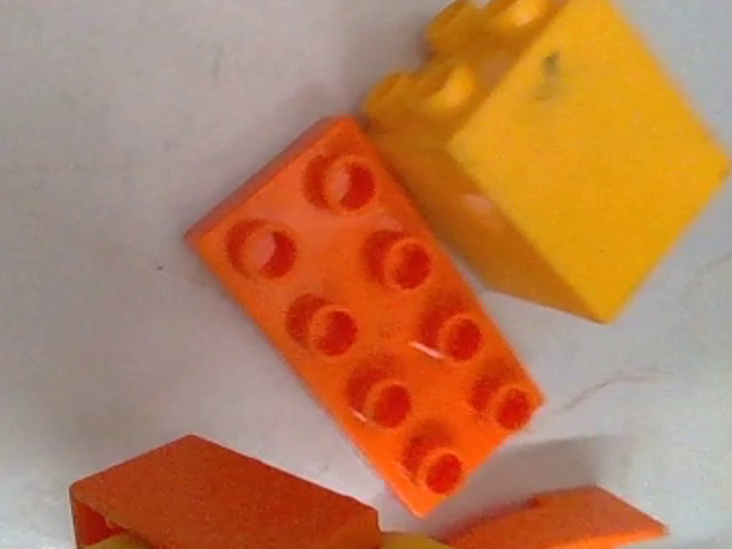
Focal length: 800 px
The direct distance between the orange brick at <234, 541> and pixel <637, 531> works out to 9.6 cm.
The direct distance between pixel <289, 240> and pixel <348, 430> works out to 3.3 cm.
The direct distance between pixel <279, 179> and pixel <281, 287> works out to 1.7 cm.
